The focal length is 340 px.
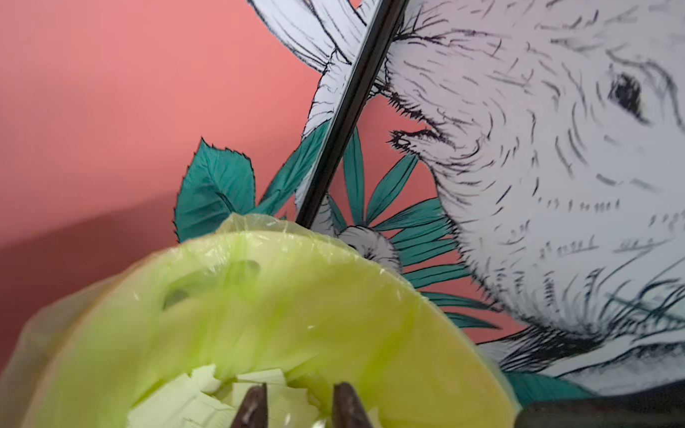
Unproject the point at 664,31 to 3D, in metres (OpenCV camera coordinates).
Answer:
(0.342, -0.185, 0.416)

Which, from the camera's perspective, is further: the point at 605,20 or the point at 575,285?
the point at 575,285

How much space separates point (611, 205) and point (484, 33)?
26.7 cm

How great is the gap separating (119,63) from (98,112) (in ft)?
0.148

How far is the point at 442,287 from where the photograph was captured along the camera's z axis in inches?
24.76

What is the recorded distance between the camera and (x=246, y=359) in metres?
0.325

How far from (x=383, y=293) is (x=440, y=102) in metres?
0.369

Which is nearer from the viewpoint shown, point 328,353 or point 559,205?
point 328,353

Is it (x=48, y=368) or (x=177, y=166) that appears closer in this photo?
(x=48, y=368)

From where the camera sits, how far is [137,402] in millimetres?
243

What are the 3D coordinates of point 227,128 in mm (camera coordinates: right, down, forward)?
(-149, -102, 412)

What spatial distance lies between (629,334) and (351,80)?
1.699ft

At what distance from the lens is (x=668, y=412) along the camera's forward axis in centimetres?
12.9

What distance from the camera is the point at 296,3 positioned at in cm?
39.9

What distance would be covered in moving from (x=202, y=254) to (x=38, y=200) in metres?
0.180

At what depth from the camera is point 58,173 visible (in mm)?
265

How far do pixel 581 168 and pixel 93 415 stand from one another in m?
0.569

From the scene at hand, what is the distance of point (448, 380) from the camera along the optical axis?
0.852 feet

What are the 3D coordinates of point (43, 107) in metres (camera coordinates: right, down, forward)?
(-0.233, -0.078, 0.230)

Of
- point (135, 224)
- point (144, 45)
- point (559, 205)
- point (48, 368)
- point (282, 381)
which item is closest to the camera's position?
point (48, 368)

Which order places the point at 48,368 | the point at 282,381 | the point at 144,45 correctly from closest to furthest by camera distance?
1. the point at 48,368
2. the point at 144,45
3. the point at 282,381

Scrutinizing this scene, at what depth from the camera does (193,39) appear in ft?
1.019

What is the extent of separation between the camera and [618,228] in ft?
1.583
